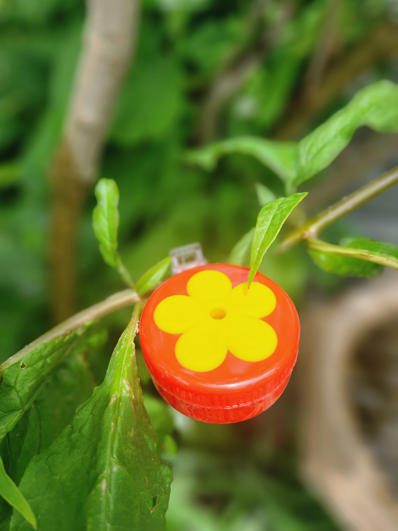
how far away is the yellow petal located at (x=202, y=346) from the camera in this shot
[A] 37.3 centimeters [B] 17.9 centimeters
[B] 17.9 centimeters

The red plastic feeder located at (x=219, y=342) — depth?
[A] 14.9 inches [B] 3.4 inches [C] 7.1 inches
[C] 7.1 inches

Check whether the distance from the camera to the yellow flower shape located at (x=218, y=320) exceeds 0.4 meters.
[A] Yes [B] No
[B] No

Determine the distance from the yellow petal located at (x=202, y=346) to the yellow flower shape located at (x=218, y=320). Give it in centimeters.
1.2 centimeters

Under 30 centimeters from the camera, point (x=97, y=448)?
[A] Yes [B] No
[A] Yes

